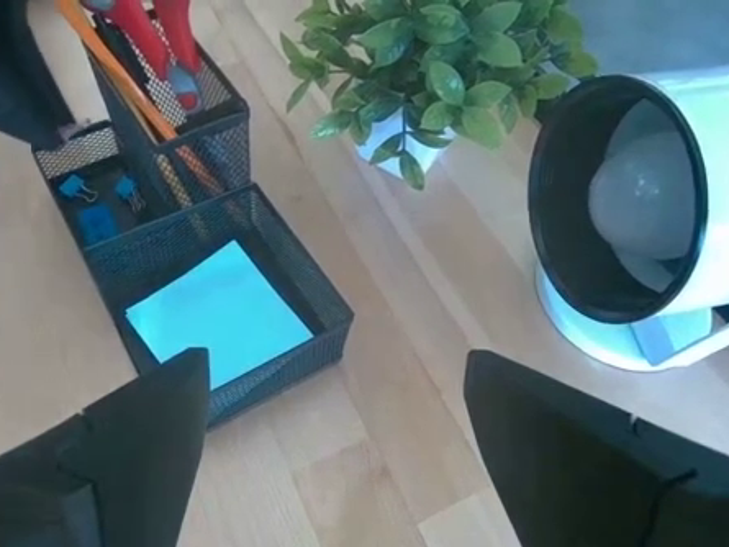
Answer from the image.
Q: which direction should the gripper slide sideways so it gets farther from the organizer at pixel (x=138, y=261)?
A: Right.
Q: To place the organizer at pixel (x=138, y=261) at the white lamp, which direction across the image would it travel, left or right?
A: Right.
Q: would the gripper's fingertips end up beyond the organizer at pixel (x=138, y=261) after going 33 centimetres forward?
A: Yes.
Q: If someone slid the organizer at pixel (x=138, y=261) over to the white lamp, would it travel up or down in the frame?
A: Up.
